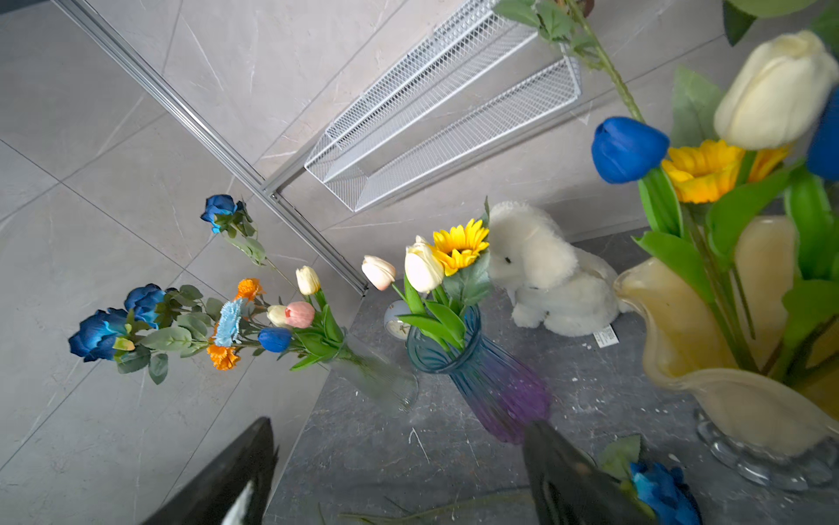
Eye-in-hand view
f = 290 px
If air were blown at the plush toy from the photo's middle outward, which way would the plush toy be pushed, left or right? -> right
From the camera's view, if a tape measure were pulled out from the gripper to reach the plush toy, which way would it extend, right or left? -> right
